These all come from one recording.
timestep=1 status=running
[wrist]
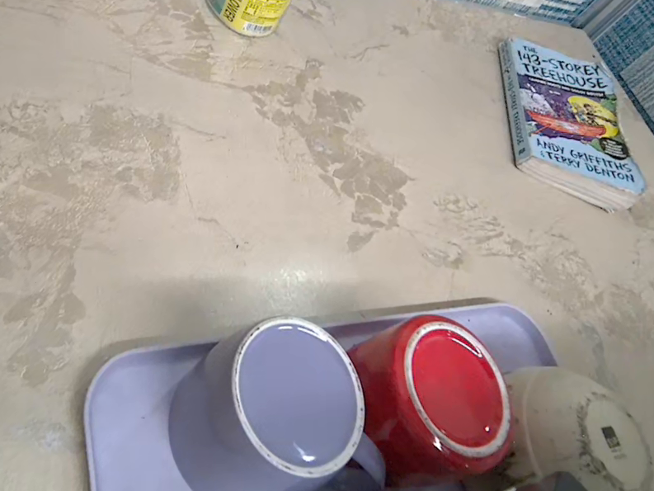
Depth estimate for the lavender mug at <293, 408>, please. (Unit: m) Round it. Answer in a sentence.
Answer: Measured from the camera, the lavender mug at <293, 408> is 0.29 metres away.
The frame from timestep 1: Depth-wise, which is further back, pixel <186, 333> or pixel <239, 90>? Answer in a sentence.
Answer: Seen from the camera, of pixel <186, 333> and pixel <239, 90> the further one is pixel <239, 90>.
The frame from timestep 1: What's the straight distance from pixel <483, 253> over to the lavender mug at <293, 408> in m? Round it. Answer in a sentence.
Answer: In the real scene, pixel <483, 253> and the lavender mug at <293, 408> are separated by 0.32 metres, point to point.
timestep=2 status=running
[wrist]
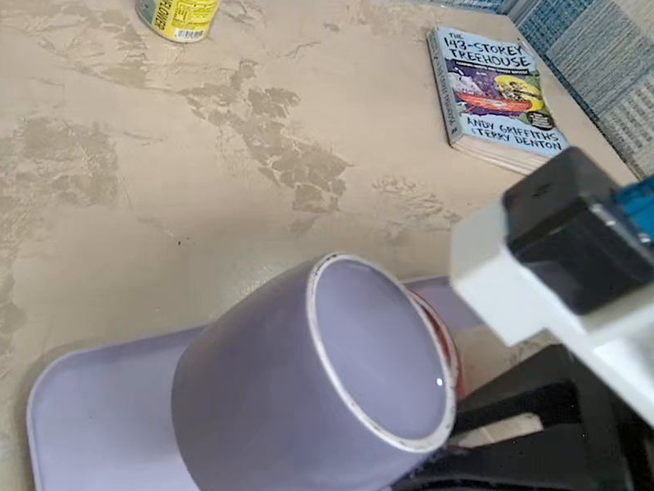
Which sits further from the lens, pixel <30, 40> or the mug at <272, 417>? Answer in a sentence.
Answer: Of the mug at <272, 417> and pixel <30, 40>, the one sitting further away is pixel <30, 40>.
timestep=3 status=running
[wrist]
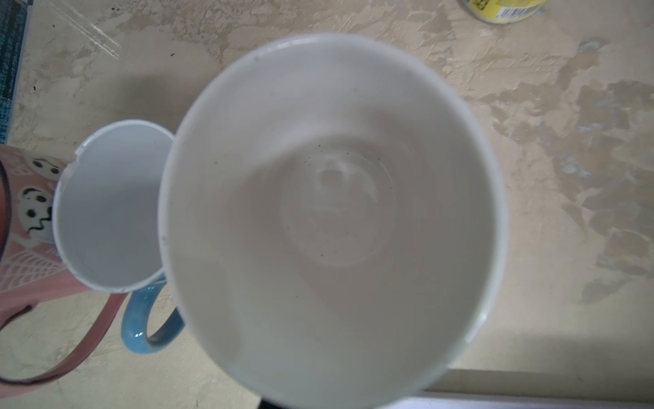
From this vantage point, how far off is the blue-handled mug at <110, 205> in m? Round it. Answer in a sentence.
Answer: The estimated depth of the blue-handled mug at <110, 205> from the camera is 0.15 metres.
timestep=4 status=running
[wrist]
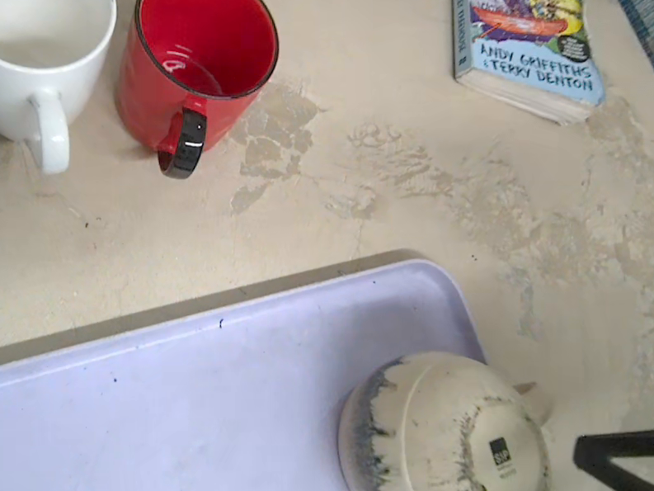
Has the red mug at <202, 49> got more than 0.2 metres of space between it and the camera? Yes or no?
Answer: yes
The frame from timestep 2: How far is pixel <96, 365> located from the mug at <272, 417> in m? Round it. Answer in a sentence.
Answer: Going straight from pixel <96, 365> to the mug at <272, 417> covers 0.18 metres.
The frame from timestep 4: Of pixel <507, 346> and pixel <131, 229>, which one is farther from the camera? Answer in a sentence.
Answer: Comparing pixel <131, 229> with pixel <507, 346>, the object at greater depth is pixel <507, 346>.
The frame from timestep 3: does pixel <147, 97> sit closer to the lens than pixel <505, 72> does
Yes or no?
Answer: no
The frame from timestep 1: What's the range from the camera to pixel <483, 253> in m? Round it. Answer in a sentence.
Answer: The range from the camera to pixel <483, 253> is 0.55 metres.
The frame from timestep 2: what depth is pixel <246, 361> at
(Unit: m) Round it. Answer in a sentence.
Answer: Seen from the camera, pixel <246, 361> lies at a depth of 0.21 metres.
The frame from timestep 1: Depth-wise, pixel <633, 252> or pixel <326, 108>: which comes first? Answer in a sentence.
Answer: Between pixel <633, 252> and pixel <326, 108>, the one that comes first in depth is pixel <326, 108>.
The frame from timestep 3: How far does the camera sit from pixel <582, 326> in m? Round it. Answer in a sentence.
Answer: Pixel <582, 326> sits 0.17 metres from the camera.
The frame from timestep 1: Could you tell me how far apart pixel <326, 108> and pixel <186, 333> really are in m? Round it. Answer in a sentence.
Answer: Between pixel <326, 108> and pixel <186, 333>, the distance is 0.27 metres.
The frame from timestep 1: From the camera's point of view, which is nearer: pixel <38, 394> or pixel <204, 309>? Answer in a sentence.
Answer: Between pixel <38, 394> and pixel <204, 309>, the lens is nearest to pixel <38, 394>.
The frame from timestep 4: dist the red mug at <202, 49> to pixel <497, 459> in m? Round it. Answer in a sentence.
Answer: Taking depth into account, the red mug at <202, 49> and pixel <497, 459> are 0.29 metres apart.
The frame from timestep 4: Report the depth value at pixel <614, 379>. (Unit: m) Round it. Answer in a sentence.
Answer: Relative to the camera, pixel <614, 379> sits at a depth of 0.51 metres.
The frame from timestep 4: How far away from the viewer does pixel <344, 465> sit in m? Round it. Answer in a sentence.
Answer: Pixel <344, 465> is at a depth of 0.35 metres.
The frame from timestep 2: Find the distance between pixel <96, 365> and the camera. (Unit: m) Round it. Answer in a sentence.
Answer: Pixel <96, 365> lies at roughly 0.33 metres from the camera.
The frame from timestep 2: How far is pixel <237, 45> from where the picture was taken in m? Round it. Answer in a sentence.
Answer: The depth of pixel <237, 45> is 0.57 metres.
